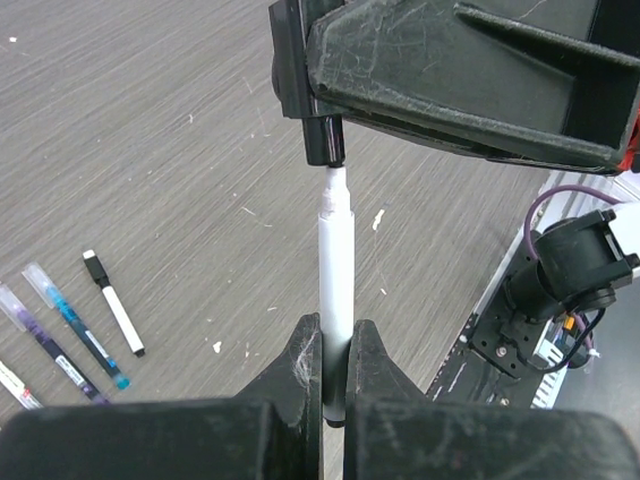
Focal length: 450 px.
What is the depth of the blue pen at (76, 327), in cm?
40.9
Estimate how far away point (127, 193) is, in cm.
45.3
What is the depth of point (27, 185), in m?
0.427
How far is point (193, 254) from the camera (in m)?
0.446
